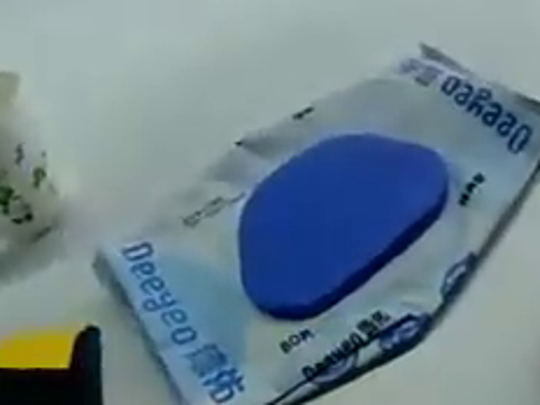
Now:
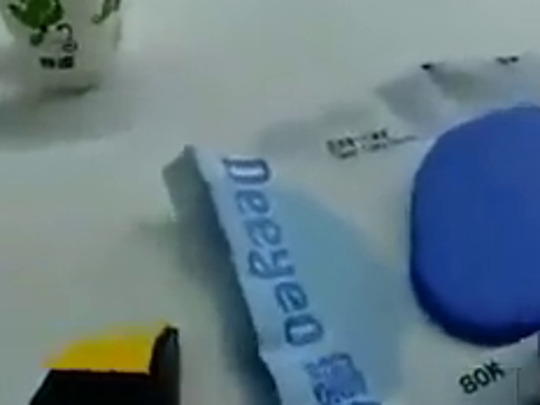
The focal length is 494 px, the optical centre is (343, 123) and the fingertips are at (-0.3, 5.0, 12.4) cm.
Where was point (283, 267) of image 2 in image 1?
[168, 302]
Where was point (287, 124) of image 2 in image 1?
[155, 215]
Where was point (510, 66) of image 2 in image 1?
[306, 117]
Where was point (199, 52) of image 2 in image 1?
[106, 180]
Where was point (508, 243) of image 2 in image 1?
[306, 247]
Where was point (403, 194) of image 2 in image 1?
[234, 236]
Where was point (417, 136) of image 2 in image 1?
[244, 192]
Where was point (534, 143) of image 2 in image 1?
[328, 167]
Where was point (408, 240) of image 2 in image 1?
[239, 265]
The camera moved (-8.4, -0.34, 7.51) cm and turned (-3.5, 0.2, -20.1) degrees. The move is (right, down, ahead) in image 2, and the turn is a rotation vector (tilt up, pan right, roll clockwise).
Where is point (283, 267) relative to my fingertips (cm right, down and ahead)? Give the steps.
In image 1: (168, 302)
Lens distortion: too large to triangulate
Estimated depth ≈ 12.9 cm
Right of the camera = (x - centre x) * depth / focal length = (283 - 343) * 12.9 / 494 = -1.6 cm
Down from the camera = (y - centre y) * depth / focal length = (267 - 123) * 12.9 / 494 = 3.8 cm
Offset = (right, down, depth) - fingertips = (-1.6, 3.8, 12.9) - (-0.3, 5.0, 12.4) = (-1.3, -1.2, 0.5) cm
Would closing now pinch that exact spot? maybe
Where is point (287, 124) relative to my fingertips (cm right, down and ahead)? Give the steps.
In image 1: (155, 215)
Lens distortion: too large to triangulate
Estimated depth ≈ 16.7 cm
Right of the camera = (x - centre x) * depth / focal length = (287 - 343) * 16.7 / 494 = -1.9 cm
Down from the camera = (y - centre y) * depth / focal length = (124 - 123) * 16.7 / 494 = 0.0 cm
Offset = (right, down, depth) - fingertips = (-1.9, 0.0, 16.7) - (-0.3, 5.0, 12.4) = (-1.6, -5.0, 4.3) cm
Would closing now pinch that exact spot? no
